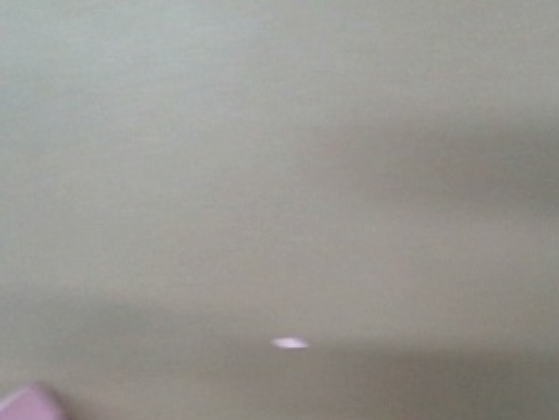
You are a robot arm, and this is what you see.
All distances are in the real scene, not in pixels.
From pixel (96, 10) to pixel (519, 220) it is 17 centimetres.
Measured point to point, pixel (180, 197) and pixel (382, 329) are 9 centimetres apart.
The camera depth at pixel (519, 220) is 26 centimetres.
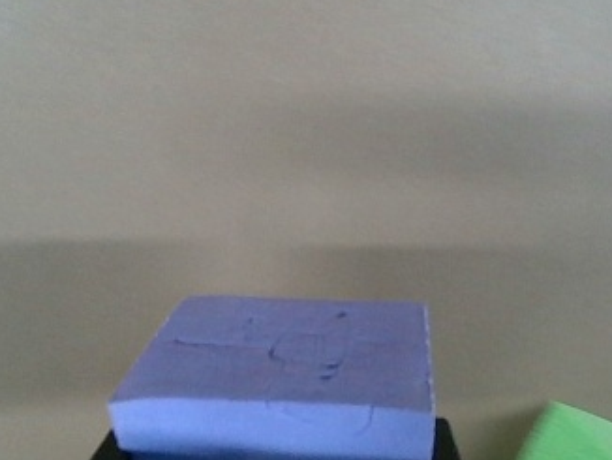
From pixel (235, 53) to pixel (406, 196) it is 9 centimetres.
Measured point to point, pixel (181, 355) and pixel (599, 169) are 23 centimetres apart.
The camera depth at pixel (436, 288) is 31 centimetres.
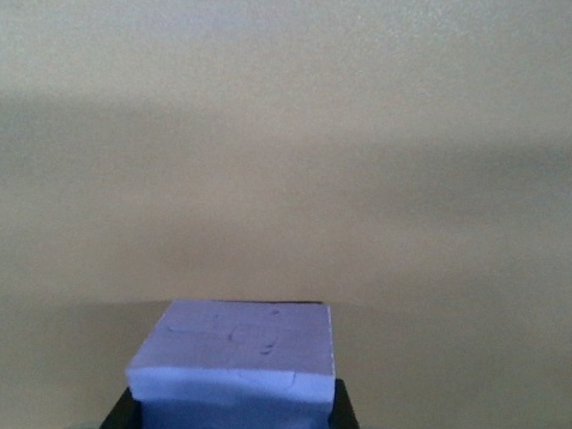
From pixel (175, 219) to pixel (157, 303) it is 4 centimetres.
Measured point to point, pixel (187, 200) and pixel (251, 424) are 8 centimetres apart.
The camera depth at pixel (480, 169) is 17 centimetres.
